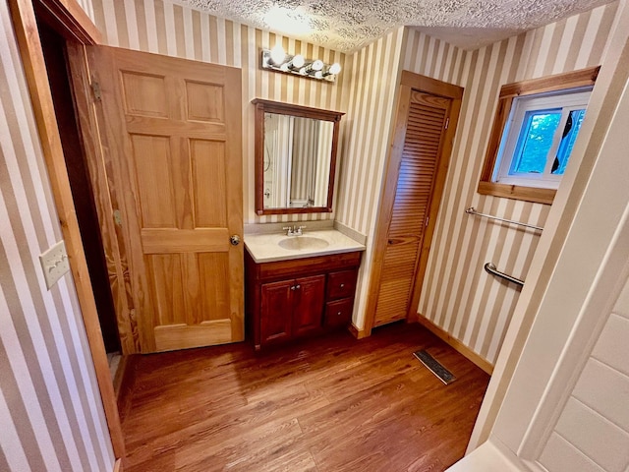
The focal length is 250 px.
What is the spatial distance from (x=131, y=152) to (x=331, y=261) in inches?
59.9

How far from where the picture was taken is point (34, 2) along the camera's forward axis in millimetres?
961

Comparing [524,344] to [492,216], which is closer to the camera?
[524,344]

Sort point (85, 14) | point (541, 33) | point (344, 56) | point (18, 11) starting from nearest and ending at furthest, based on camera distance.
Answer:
1. point (18, 11)
2. point (85, 14)
3. point (541, 33)
4. point (344, 56)

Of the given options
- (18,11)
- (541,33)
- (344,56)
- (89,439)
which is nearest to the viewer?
(18,11)

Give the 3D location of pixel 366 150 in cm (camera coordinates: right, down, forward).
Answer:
(42, -69, 202)

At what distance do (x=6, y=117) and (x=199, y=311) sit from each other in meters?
1.57

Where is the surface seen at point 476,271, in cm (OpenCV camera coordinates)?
(129, 29, 200)

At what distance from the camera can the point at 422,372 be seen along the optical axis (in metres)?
1.93

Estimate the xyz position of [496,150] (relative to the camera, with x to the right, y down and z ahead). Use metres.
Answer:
(1.31, -0.61, 1.80)

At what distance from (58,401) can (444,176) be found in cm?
256

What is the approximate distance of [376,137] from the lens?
74.5 inches

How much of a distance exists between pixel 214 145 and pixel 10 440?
1.53 m

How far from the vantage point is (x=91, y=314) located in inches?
40.6

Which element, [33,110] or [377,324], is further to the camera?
[377,324]

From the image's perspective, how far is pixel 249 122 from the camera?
6.35 ft

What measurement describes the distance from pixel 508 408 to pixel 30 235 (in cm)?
155

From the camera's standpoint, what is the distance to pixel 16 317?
25.1 inches

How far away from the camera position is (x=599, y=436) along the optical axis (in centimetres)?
62

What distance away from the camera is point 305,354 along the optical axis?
202 cm

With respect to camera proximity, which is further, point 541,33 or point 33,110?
point 541,33

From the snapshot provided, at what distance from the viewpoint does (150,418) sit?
1.46m

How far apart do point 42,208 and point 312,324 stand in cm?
177
